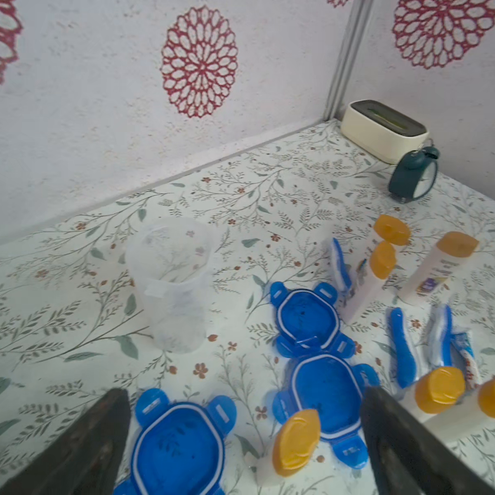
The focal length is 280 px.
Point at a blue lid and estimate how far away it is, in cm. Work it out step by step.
Location: (177, 461)
Endpoints: (137, 439), (224, 455)
Span in the image = √((224 - 137)² + (455 - 439)²) = 88 px
Actual span ≈ 8.6 cm
Distance = focal length × actual span / span in the image = 280 × 8.6 / 88 = 27.4 cm
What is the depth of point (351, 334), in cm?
36.9
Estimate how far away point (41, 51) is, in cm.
33.7
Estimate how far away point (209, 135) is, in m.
0.587
